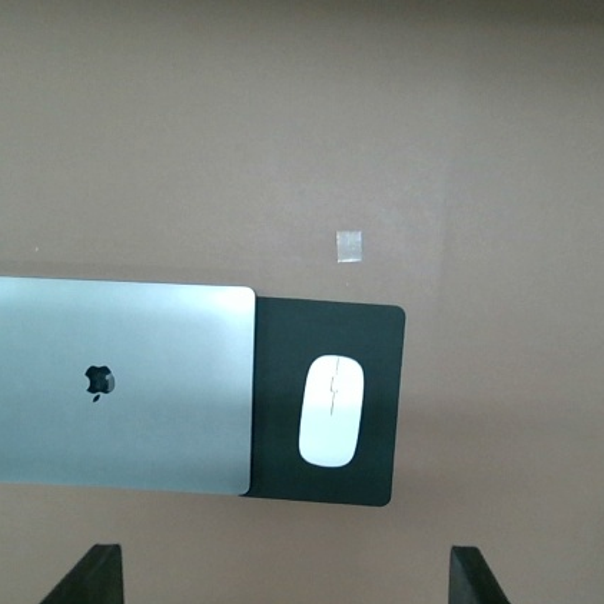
1. The gripper tips — how far from the white mouse located at (332, 411)? Tell me briefly.
The fingertips are 15.6 inches from the white mouse located at (332, 411).
